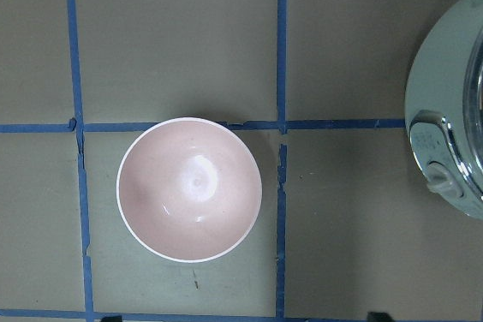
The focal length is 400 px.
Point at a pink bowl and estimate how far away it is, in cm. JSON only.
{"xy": [188, 186], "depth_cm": 46.6}
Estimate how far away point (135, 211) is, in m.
0.431
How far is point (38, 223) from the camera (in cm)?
49.5
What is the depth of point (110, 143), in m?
0.473
